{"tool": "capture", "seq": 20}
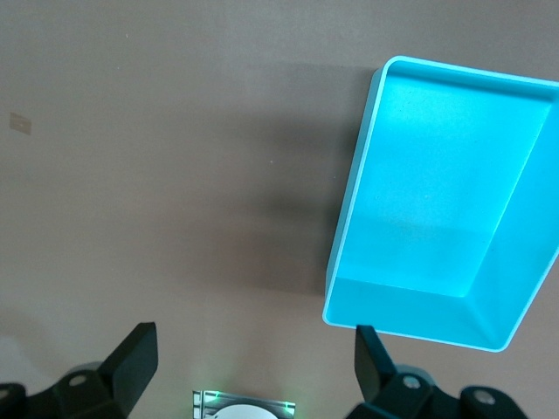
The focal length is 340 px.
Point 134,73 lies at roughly 43 centimetres from the camera.
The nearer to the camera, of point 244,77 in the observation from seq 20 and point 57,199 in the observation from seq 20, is point 244,77 in the observation from seq 20.
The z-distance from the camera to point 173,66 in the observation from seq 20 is 42 centimetres.
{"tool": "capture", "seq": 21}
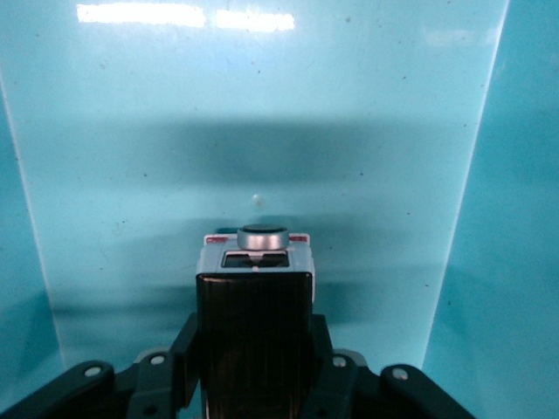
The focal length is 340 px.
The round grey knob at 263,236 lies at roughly 13 centimetres from the camera.
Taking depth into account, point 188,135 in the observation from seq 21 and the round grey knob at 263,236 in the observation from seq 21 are 6 centimetres apart.
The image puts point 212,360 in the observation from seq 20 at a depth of 61 centimetres.
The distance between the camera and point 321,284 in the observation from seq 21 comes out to 19 centimetres.
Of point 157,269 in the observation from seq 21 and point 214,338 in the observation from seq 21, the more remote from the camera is point 157,269 in the observation from seq 21.
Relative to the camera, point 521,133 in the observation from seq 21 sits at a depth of 14 centimetres.
